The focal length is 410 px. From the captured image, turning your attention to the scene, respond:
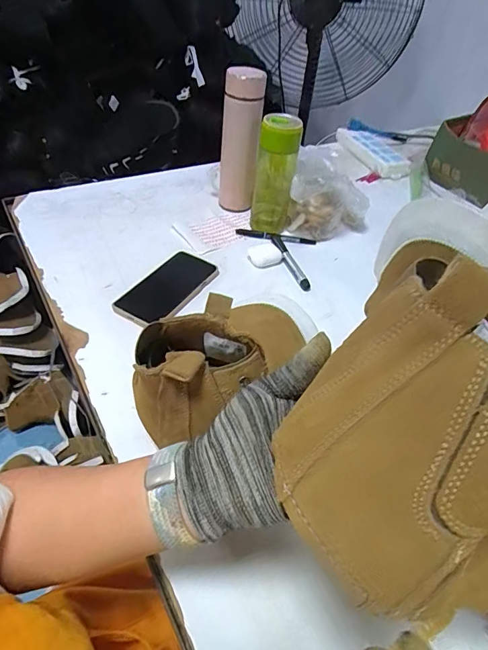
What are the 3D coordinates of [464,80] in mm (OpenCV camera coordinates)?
(677, -749, 1271)

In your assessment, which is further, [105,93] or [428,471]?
[105,93]

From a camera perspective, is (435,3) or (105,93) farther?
(105,93)

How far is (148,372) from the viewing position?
314 millimetres

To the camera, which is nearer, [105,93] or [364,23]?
[364,23]

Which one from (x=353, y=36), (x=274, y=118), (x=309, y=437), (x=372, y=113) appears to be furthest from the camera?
(x=372, y=113)

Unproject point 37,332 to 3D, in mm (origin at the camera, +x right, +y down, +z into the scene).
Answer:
(-617, 23, 1242)

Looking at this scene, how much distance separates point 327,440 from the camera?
0.680ft

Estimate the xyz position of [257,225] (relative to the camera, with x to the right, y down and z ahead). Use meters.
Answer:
(0.026, -0.187, 0.777)

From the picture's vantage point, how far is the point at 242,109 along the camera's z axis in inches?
27.03

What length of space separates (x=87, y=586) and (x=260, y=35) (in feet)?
4.88

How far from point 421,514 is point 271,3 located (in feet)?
4.83

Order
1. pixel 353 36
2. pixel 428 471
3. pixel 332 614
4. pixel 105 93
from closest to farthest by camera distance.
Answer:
1. pixel 428 471
2. pixel 332 614
3. pixel 353 36
4. pixel 105 93

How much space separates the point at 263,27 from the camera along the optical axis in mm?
1279

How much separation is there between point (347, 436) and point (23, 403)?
1.33m

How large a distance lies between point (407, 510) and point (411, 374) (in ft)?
0.19

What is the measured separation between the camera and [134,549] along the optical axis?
11.16 inches

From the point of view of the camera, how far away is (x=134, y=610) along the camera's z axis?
46.4cm

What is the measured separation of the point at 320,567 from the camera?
14.61 inches

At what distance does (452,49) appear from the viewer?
47.75 inches

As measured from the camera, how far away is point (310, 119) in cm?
146.8

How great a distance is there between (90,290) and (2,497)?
362mm

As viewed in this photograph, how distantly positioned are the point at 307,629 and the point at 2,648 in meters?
0.23
